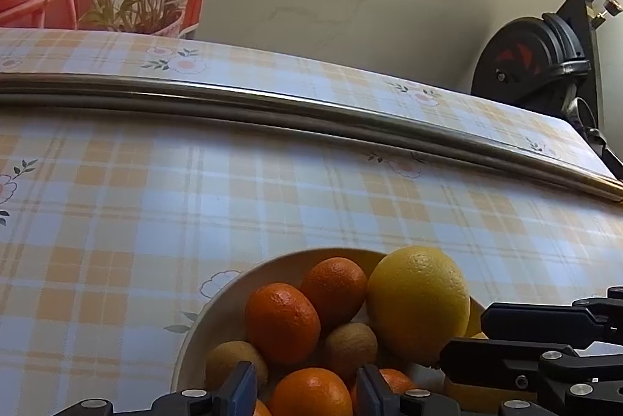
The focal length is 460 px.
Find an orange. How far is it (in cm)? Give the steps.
Location: (280, 316)
Edge pixels: (251, 293), (310, 353)
Size in the image = √((310 - 251)² + (353 - 293)²) = 84 px
True size ≈ 3.9 cm
Depth = focal length · true size / size in the image = 460 · 3.9 / 84 = 21.4 cm
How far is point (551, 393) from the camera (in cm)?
13.2
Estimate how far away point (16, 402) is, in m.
0.176
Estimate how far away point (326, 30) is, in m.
1.378
